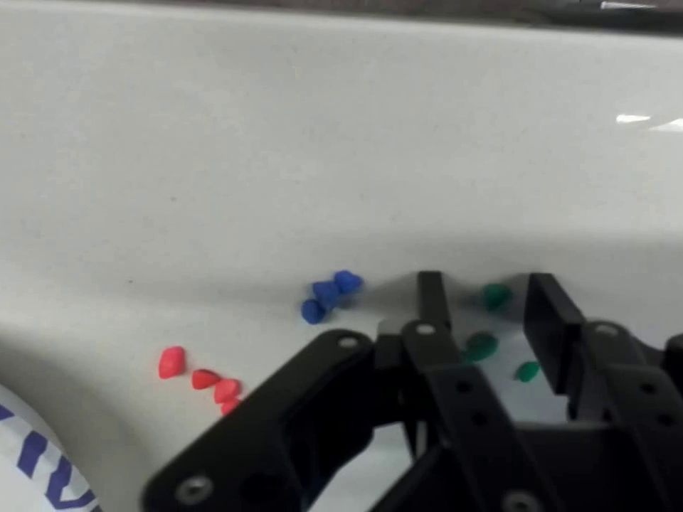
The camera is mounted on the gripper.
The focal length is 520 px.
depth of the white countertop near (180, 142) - 15.0 cm
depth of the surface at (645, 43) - 13.3 cm
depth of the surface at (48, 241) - 16.5 cm
